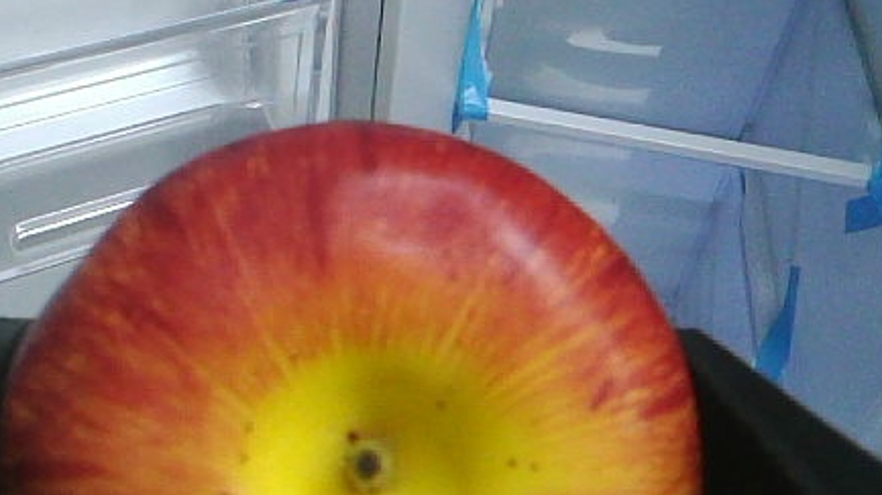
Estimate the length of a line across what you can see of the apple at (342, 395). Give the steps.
Actual size ~ 6.5 cm
Edges: (9, 395), (691, 395)
Apparent size = 691 - 9 = 682 px
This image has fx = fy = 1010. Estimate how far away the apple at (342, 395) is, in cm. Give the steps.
Depth = focal length * actual size / apparent size = 1010 * 6.5 / 682 = 9.6 cm
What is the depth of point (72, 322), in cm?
9.6
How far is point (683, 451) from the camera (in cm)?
9.4
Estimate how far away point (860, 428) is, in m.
0.73
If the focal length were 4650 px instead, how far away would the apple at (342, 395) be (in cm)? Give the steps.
Depth = focal length * actual size / apparent size = 4650 * 6.5 / 682 = 44.3 cm
